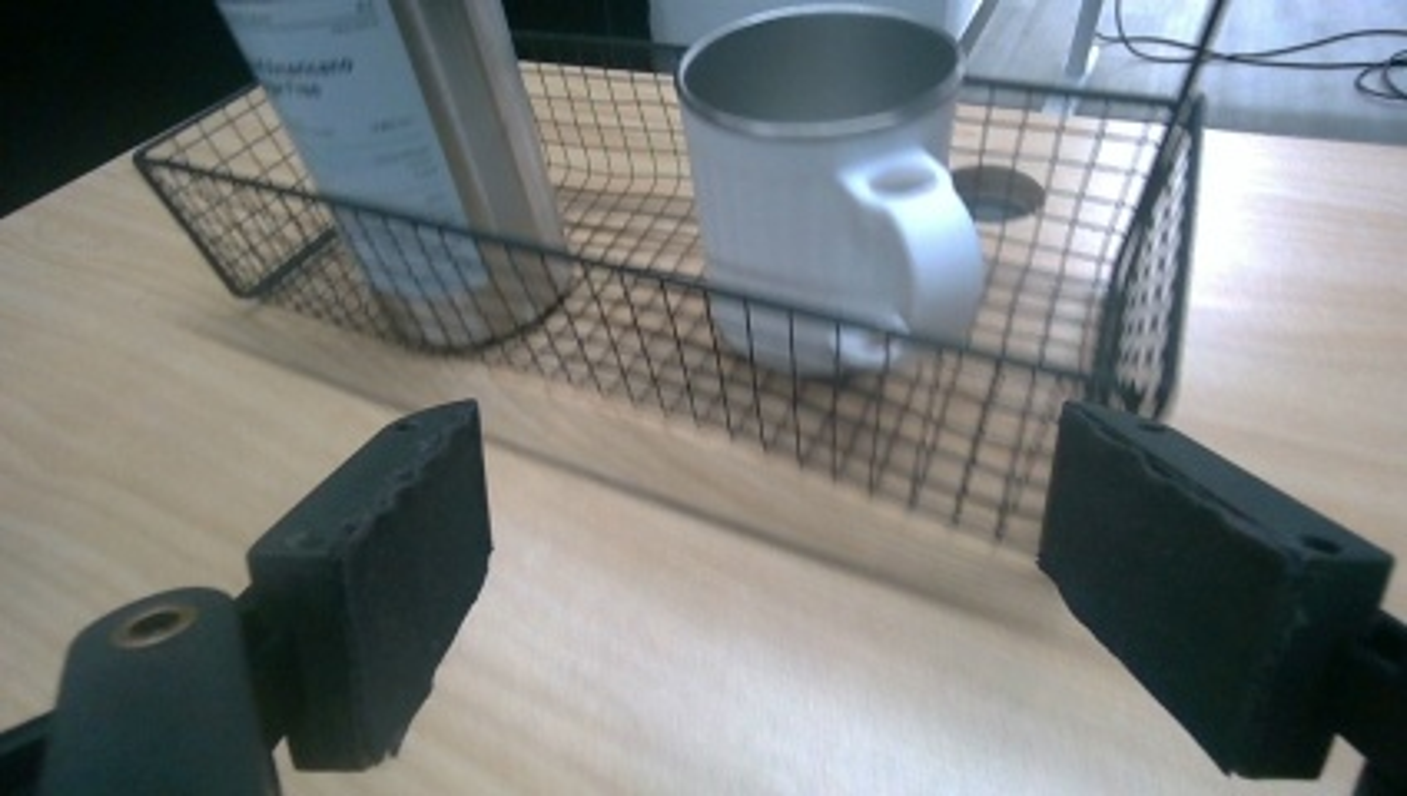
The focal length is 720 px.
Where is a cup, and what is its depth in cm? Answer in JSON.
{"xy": [817, 87], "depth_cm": 26.3}
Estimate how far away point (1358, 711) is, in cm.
6.1
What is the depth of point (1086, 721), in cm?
18.0
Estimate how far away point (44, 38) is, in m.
0.680
